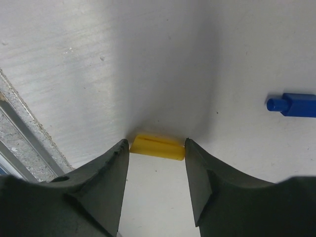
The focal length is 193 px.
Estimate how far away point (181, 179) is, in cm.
17.7
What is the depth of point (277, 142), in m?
0.155
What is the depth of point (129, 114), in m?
0.137
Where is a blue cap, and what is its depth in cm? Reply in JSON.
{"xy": [294, 105], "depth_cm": 12.4}
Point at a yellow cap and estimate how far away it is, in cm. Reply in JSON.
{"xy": [158, 147], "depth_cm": 14.3}
